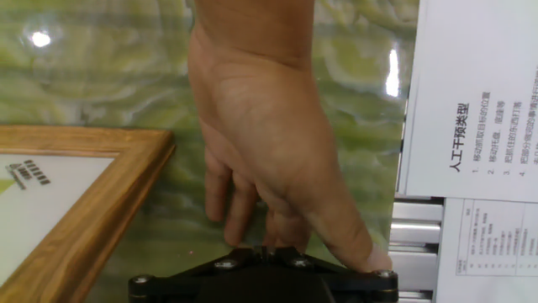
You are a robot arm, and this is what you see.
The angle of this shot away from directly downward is 12°.
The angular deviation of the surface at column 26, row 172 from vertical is 13°.
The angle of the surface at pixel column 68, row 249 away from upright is 14°.
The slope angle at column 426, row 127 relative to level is 1°.
